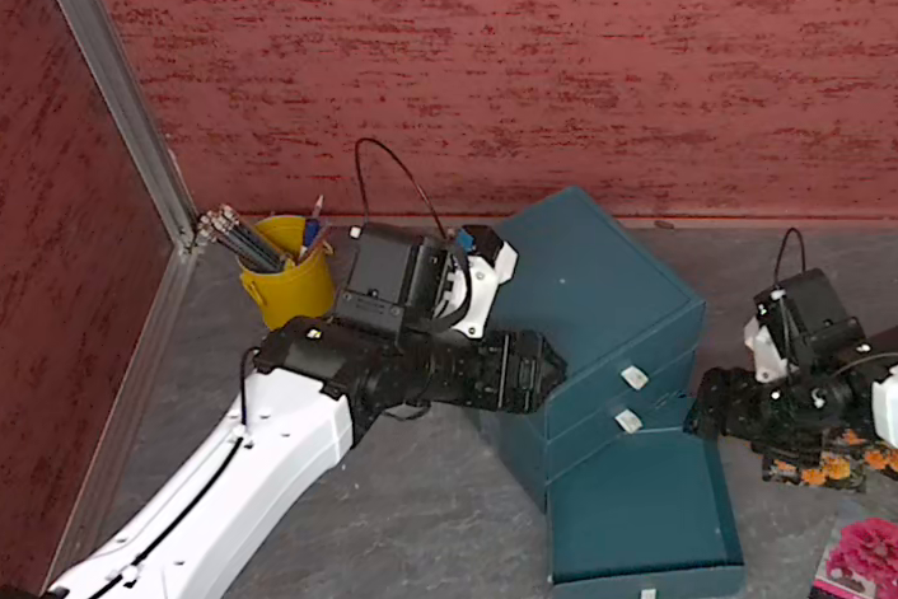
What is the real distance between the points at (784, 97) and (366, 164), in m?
0.538
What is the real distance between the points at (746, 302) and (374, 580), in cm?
55.5
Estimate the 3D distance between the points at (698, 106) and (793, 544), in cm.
52.6
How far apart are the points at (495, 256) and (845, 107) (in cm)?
57.1
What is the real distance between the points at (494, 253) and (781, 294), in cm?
23.6
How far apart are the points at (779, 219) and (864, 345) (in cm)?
61.0
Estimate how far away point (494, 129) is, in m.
1.154
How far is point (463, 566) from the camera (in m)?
0.931
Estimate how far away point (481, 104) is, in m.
1.121
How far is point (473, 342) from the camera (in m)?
0.733
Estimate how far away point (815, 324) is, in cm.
73.6
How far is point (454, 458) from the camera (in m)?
1.010
